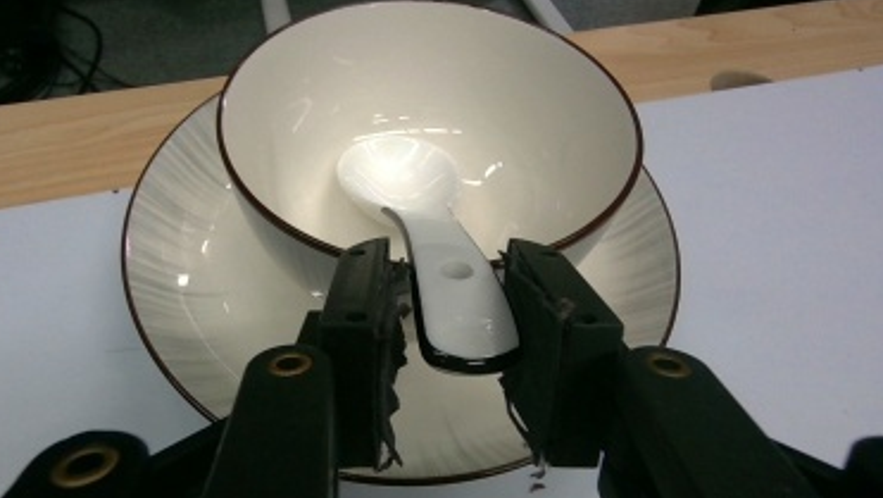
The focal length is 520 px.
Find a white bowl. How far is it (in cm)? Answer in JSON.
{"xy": [443, 72], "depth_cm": 17.9}
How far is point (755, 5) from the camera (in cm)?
114.8
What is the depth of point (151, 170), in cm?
17.7
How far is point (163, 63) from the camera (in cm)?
127.8
